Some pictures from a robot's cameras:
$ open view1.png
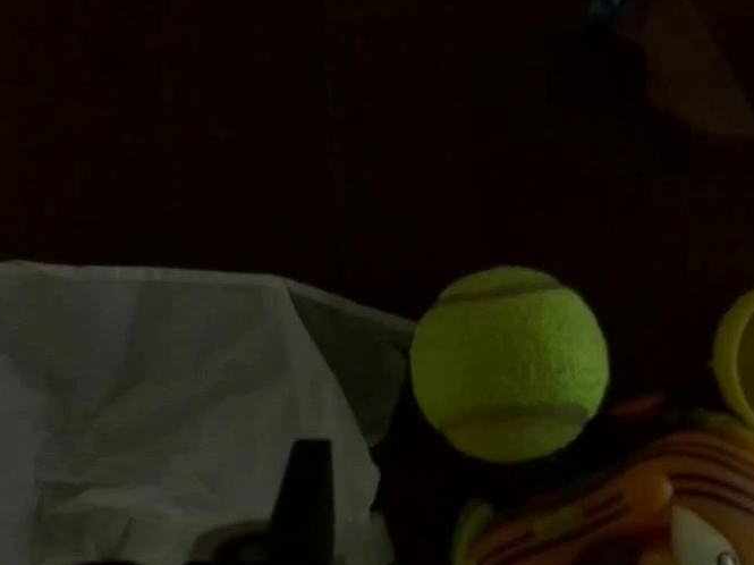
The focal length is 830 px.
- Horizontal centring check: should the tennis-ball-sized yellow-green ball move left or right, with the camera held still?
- left
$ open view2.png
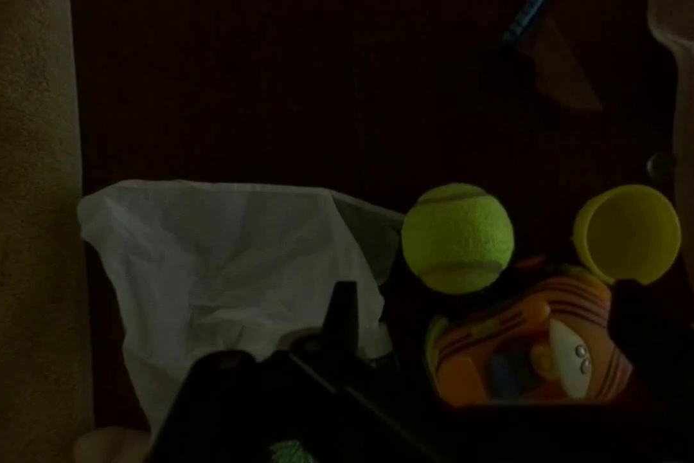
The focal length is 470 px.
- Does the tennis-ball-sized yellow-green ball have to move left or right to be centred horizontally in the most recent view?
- left
